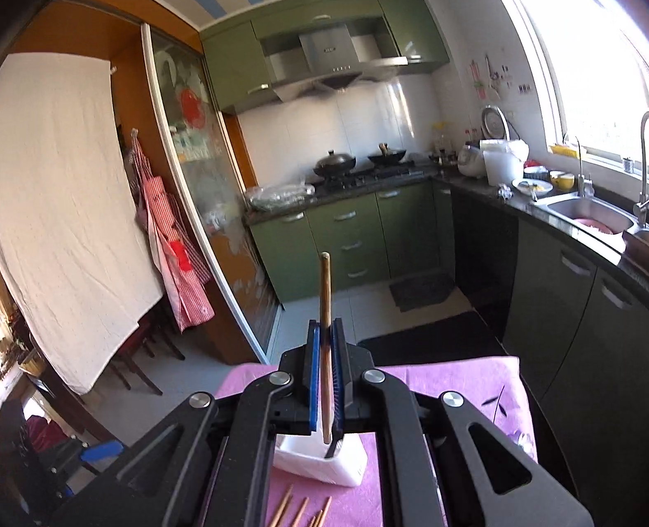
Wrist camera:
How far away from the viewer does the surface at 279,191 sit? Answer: 169 centimeters.
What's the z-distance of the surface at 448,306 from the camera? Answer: 153 centimeters.
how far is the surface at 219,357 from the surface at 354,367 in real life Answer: 187 centimeters.
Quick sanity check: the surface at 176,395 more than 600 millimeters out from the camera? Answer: Yes.
